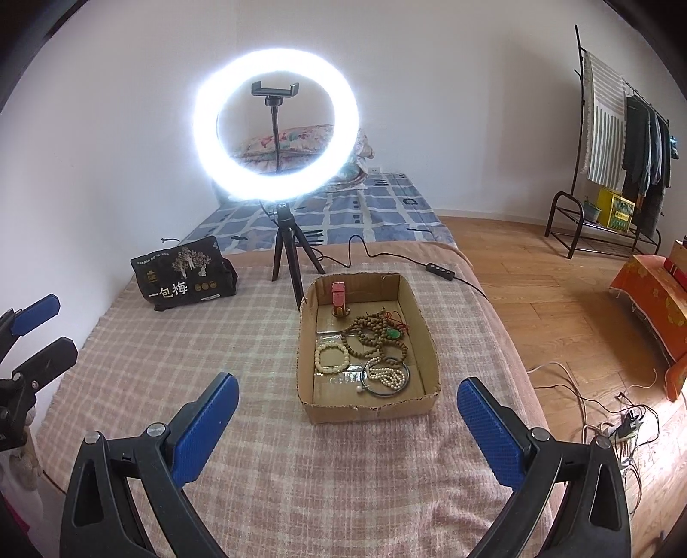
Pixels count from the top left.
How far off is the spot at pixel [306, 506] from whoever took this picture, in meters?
~0.23 meters
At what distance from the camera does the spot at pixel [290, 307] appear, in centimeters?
~52 centimeters
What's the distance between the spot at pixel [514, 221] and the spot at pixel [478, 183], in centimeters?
~43 centimeters
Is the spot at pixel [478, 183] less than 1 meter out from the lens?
no
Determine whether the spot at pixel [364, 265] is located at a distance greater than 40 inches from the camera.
no
